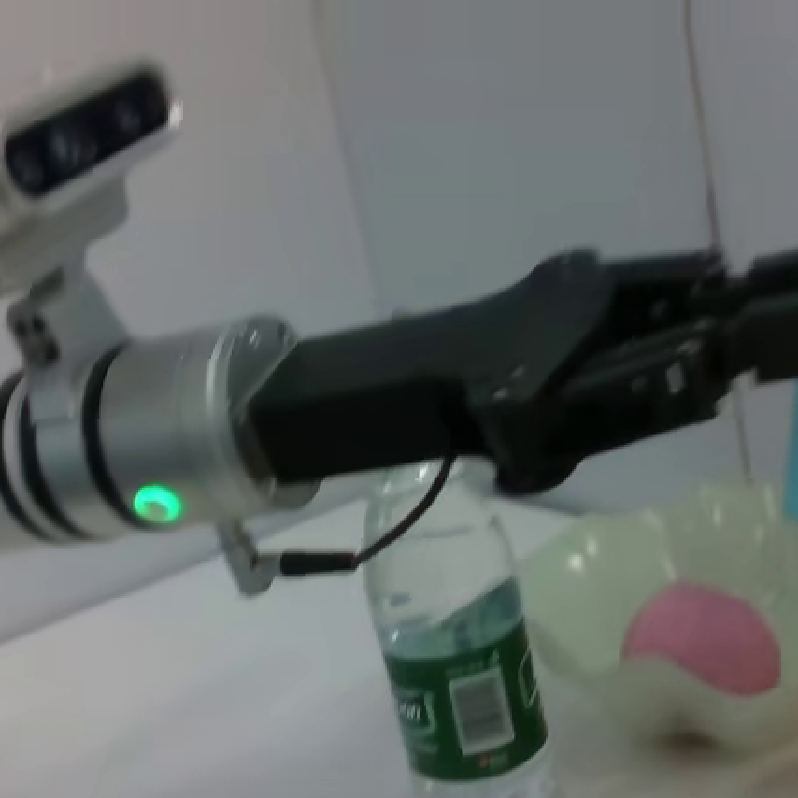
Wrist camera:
Where in the image can you see the pink peach? Format: JSON

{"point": [705, 641]}

Locate the green fruit plate and estimate the distance from the camera (cm). Format: JSON

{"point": [617, 563], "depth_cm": 60}

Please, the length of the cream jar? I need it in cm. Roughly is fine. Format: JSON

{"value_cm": null}

At which pixel can you see the bottle, and how far away, in cm? Format: JSON

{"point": [462, 675], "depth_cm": 44}

